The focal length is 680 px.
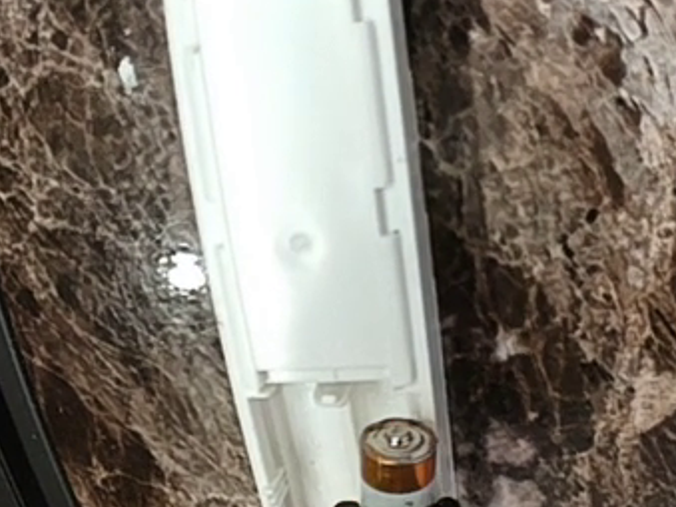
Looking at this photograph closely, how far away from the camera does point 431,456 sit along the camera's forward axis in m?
0.085

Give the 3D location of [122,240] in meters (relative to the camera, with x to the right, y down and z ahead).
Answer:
(-0.039, -0.002, 0.120)

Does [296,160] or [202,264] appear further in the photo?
[202,264]

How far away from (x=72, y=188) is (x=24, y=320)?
3.3 centimetres

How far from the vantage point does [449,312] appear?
0.362 ft

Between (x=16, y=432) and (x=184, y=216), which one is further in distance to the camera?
(x=16, y=432)

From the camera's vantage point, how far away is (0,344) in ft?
0.445

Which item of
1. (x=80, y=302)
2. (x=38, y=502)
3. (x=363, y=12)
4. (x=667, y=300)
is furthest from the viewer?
(x=38, y=502)

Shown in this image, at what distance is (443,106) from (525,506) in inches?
2.97

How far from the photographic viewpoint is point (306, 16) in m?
0.078

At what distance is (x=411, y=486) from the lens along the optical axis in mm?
83

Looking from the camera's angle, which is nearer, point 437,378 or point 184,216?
point 437,378

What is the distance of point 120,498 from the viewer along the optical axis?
0.142 metres

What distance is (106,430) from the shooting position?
0.136 meters

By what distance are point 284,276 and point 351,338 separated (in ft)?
0.040

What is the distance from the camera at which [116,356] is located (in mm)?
129

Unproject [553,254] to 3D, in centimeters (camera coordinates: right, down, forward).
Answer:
(3.4, 0.0, 10.4)

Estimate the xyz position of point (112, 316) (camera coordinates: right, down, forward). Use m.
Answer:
(-0.043, 0.012, 0.126)

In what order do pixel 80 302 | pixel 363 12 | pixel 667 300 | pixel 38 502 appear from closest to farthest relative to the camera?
pixel 363 12, pixel 667 300, pixel 80 302, pixel 38 502

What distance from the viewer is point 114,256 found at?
12.1 cm

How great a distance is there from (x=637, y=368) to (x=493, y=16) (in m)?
0.062

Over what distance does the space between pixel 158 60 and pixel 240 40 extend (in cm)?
3.3
